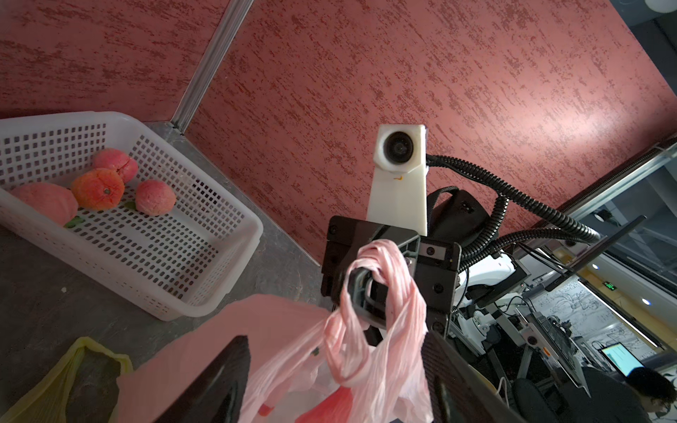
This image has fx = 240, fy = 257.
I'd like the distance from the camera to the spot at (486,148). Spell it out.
sixty-six centimetres

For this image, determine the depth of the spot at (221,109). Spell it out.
seventy-five centimetres

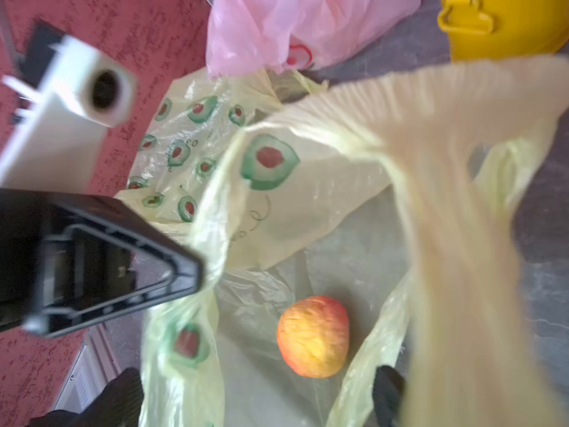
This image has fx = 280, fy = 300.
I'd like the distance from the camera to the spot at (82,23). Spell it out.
forty-eight centimetres

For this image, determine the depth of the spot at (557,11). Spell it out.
twenty-five centimetres

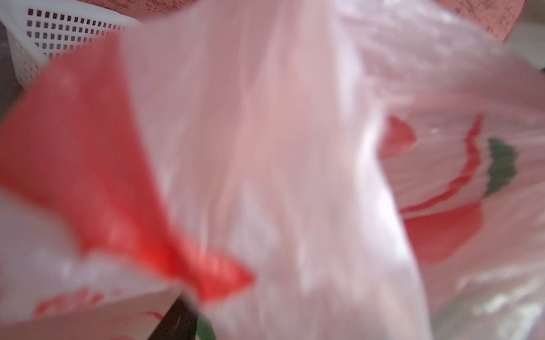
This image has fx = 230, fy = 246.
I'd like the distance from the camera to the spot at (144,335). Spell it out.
thirteen centimetres

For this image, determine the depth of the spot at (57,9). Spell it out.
twenty-nine centimetres

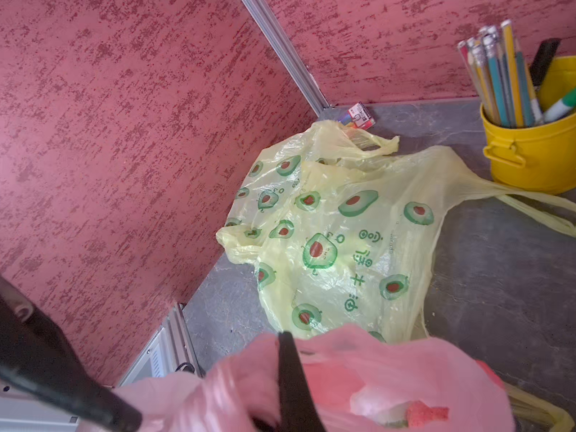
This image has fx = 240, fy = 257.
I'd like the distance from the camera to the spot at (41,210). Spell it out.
forty-eight centimetres

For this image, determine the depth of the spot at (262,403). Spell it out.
six centimetres

